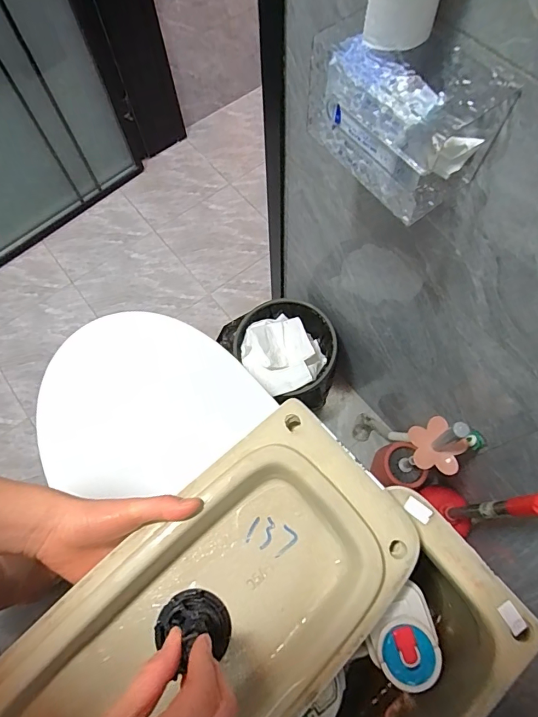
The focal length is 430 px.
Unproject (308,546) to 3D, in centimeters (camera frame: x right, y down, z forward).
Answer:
(3.4, 16.1, 37.0)

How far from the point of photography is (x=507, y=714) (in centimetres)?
43.1

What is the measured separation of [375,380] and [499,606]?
2.723 feet

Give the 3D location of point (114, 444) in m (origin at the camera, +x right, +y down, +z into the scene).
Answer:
(-0.294, 0.163, 0.825)

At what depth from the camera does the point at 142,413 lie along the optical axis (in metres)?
0.836

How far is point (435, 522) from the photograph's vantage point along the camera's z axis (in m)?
0.385

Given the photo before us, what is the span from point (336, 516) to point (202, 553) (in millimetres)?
117

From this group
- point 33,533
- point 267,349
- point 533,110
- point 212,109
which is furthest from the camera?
point 212,109

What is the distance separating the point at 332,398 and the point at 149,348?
561mm

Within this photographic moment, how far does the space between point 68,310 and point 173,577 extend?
3.871 feet

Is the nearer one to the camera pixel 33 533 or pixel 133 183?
pixel 33 533

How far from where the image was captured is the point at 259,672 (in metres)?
0.335

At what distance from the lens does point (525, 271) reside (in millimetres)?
485

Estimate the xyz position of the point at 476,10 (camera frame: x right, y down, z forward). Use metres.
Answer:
(0.176, -0.295, 0.367)

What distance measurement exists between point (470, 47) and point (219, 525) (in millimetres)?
477

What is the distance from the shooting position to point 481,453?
81.4cm

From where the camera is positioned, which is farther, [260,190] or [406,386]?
[260,190]

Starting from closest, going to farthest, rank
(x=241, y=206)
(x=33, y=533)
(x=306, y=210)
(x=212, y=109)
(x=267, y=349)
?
(x=33, y=533) < (x=306, y=210) < (x=267, y=349) < (x=241, y=206) < (x=212, y=109)

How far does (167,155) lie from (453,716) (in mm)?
1684

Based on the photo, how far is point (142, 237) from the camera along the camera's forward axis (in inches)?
56.95

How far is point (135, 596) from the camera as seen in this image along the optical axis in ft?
1.169

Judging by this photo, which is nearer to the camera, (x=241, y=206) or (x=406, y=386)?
(x=406, y=386)

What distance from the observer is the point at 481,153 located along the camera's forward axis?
0.443 meters
